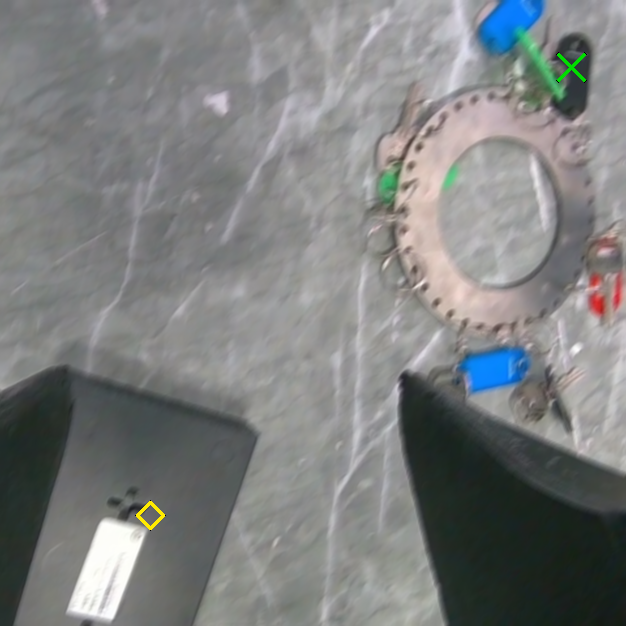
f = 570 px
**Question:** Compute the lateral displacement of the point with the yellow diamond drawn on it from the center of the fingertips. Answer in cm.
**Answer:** 4.3 cm to the left.

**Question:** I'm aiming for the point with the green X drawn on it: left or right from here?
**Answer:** Right.

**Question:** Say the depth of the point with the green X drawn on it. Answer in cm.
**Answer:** Roughly 32.7 cm.

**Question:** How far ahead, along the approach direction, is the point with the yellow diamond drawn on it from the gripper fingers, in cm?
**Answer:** Roughly 1.2 cm.

